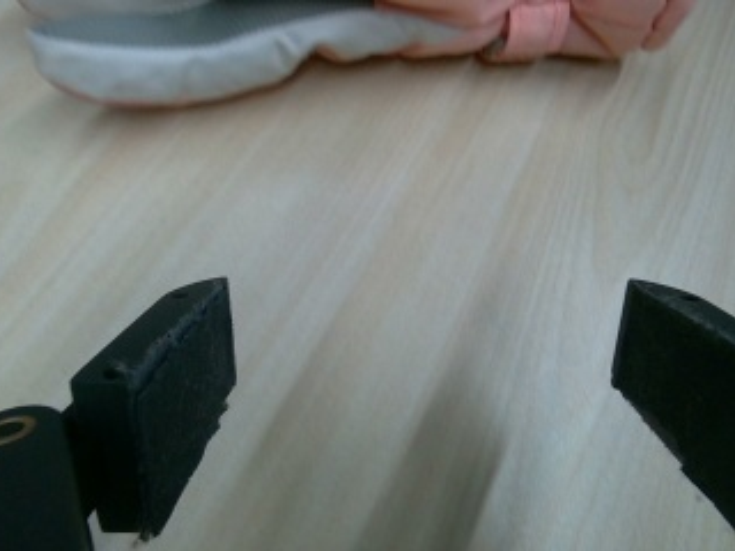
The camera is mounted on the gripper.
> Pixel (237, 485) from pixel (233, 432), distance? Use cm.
1.2
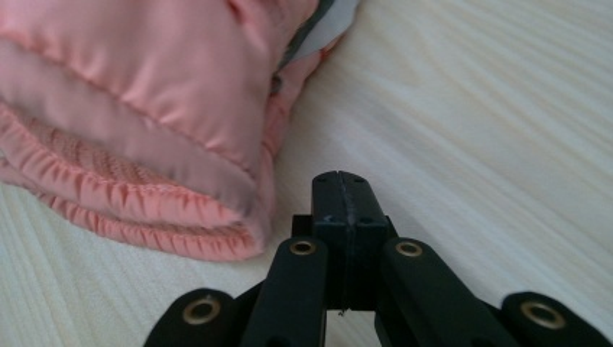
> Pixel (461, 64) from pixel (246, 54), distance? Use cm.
11.7
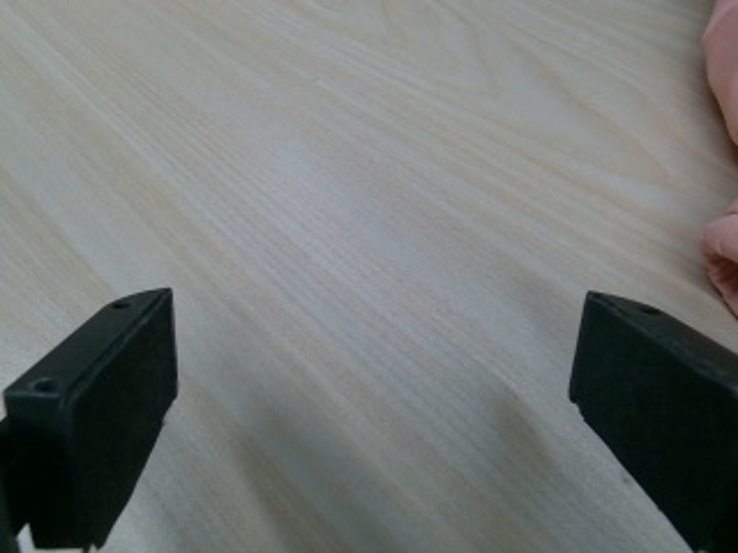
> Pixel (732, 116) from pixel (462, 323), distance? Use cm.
9.7
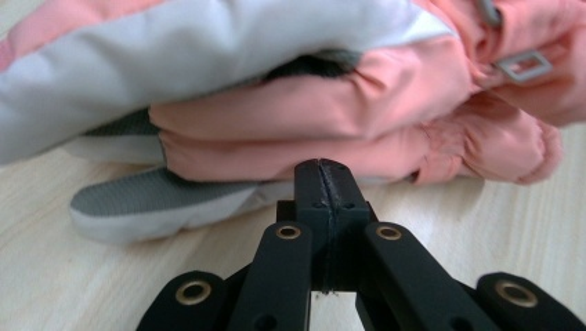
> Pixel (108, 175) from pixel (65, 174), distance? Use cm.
1.8
